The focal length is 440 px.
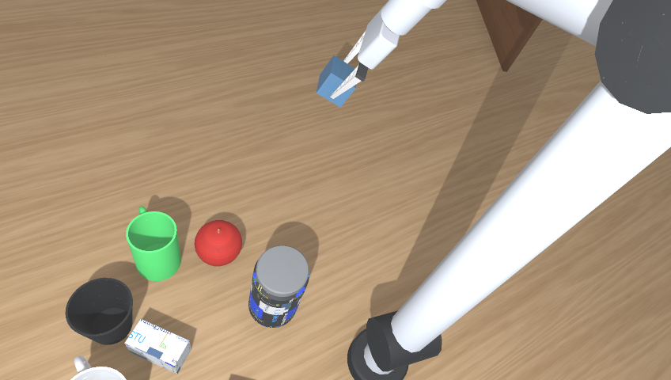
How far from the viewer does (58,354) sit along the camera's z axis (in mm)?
654

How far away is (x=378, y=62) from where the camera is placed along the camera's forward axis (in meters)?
0.618

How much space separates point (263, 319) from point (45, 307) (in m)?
0.339

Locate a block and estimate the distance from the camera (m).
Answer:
(335, 80), 0.696 m

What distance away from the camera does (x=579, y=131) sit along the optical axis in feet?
0.947

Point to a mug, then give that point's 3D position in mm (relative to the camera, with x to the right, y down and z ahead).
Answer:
(153, 238), at (-316, 84, 761)

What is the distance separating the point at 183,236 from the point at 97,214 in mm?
155

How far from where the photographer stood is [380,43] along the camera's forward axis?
1.931ft

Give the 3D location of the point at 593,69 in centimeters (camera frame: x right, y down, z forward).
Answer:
(84.6, -39.6, 144.3)

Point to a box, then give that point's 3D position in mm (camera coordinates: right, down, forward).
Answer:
[158,346], at (-258, 228, 640)

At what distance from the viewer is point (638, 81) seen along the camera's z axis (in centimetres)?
23.7

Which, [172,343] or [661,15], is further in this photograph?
[172,343]

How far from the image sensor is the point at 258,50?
44.72 inches

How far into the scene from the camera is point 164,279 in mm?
747

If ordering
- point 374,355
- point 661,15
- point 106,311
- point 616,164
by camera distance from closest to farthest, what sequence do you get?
point 661,15 → point 616,164 → point 374,355 → point 106,311

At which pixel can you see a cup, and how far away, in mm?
(101, 310), 694 mm

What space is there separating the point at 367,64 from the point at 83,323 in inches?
22.23

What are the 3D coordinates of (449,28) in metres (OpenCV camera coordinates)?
(0.360, -0.513, 1.394)

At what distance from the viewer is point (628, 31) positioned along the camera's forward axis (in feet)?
0.780

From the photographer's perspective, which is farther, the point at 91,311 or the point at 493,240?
the point at 91,311

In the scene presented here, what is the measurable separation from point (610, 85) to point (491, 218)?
6.20 inches
